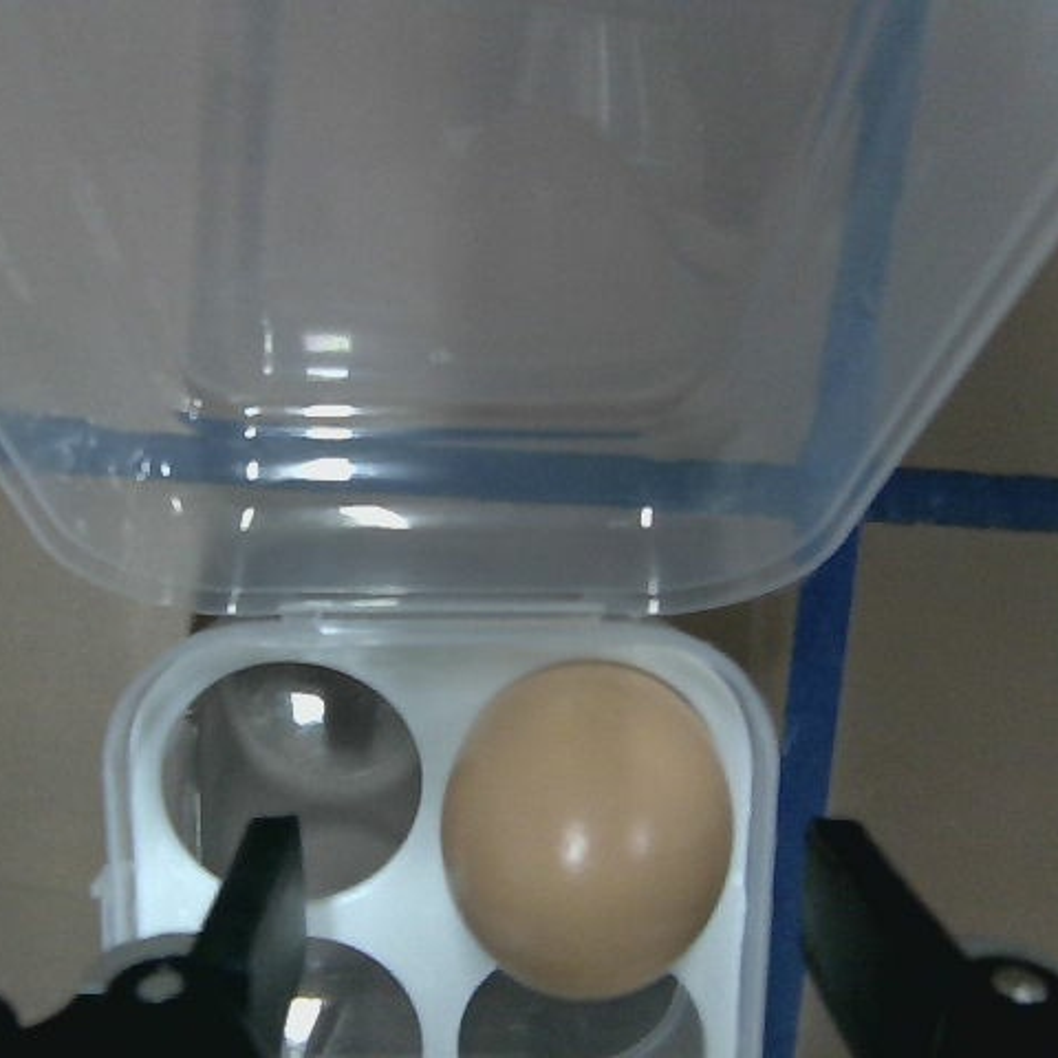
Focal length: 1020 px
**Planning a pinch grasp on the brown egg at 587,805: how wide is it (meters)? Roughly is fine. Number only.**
0.04

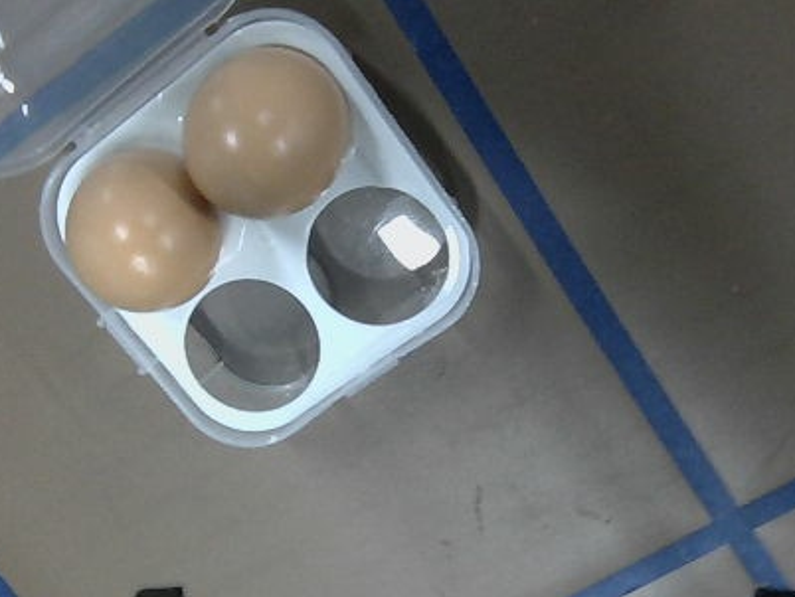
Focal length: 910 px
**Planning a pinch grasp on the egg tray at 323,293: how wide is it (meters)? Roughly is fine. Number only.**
0.10

